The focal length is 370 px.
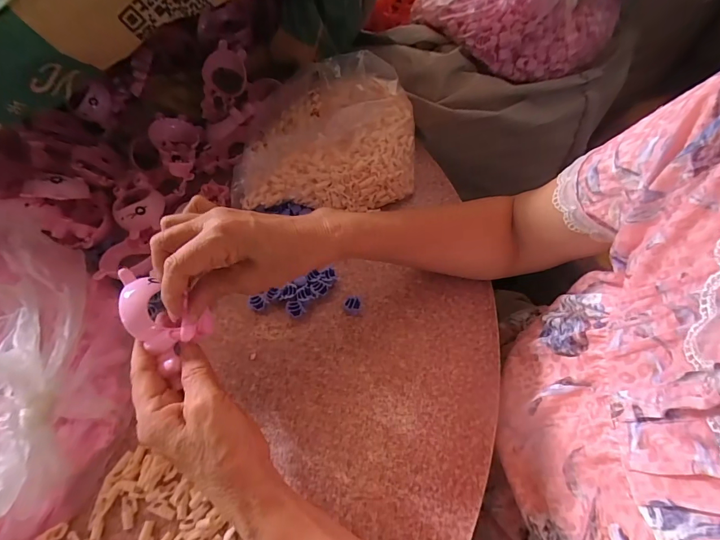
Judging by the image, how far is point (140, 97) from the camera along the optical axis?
0.541 metres

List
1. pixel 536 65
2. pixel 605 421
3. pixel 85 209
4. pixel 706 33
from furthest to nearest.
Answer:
pixel 706 33
pixel 536 65
pixel 85 209
pixel 605 421

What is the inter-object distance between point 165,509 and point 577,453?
32.6 centimetres

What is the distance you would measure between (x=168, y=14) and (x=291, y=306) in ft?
0.960

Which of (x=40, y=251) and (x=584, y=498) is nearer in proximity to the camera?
(x=584, y=498)

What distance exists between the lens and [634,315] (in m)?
0.246

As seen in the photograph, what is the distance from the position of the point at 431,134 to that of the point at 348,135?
17.3cm

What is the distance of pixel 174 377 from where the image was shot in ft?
0.902

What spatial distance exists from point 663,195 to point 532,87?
1.268 ft

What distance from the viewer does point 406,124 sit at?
0.465 meters

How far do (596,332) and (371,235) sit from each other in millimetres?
189

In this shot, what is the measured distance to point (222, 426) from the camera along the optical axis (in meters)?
0.244

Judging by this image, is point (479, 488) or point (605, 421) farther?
point (479, 488)

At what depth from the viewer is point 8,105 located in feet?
1.087

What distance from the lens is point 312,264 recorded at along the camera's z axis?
29.7 centimetres

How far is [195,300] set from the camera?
0.899 ft

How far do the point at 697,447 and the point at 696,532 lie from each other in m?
0.039

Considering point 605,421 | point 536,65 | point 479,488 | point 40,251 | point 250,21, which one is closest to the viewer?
point 605,421

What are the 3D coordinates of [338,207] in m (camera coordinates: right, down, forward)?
(-0.027, -0.078, 0.451)

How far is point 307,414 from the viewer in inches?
13.40

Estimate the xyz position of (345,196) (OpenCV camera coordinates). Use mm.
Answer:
(-18, -90, 446)

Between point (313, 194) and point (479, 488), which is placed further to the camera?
point (313, 194)

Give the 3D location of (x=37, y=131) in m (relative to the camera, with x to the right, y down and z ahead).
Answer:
(-0.415, -0.178, 0.470)
